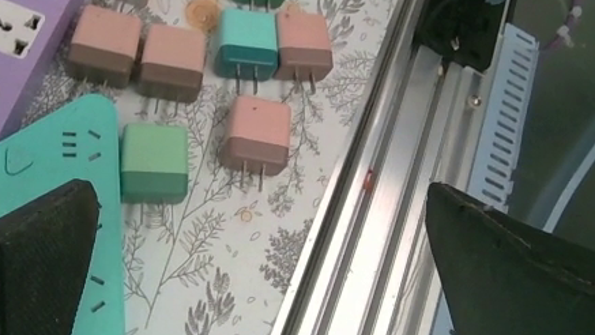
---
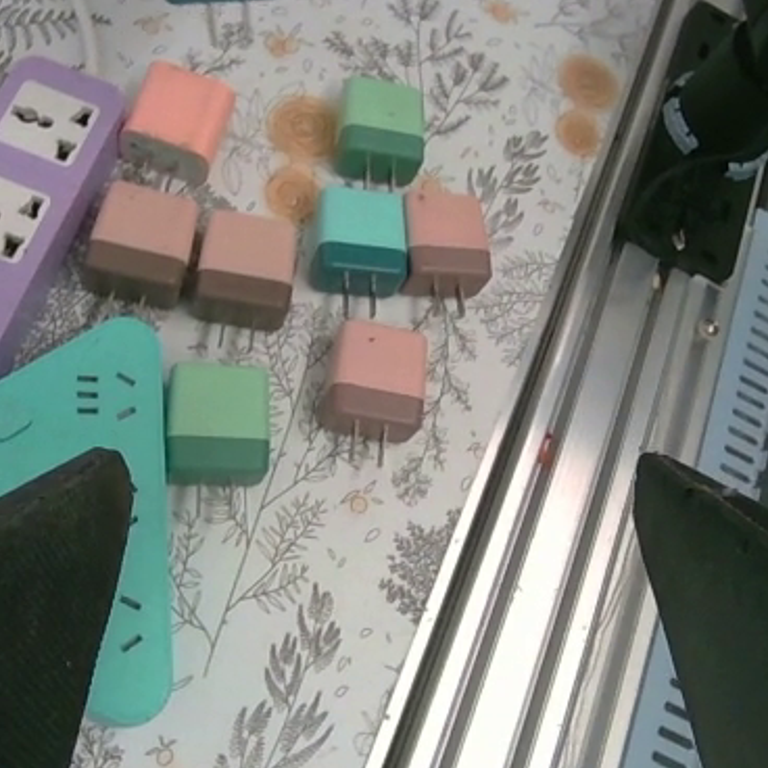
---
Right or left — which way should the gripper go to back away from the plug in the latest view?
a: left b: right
b
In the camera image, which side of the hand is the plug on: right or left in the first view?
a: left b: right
a
